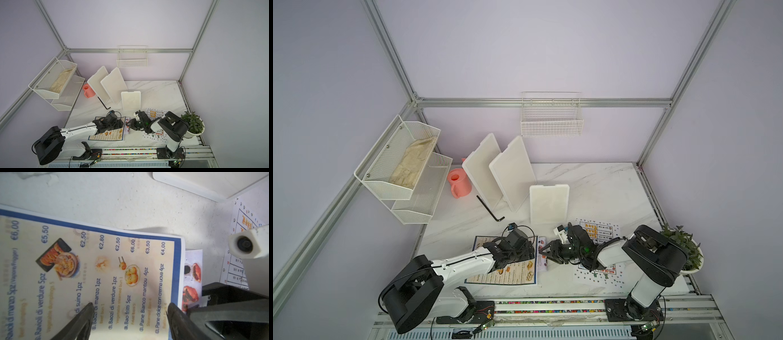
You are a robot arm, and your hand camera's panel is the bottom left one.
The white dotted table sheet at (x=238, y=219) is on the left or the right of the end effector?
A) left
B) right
B
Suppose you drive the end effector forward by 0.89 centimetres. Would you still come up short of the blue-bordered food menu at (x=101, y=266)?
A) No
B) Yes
B
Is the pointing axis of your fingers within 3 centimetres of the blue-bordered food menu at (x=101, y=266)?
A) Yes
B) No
B
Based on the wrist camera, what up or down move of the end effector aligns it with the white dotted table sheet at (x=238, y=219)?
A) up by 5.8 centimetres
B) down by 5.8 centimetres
A
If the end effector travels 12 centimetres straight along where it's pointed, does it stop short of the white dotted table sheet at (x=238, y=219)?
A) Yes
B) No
A
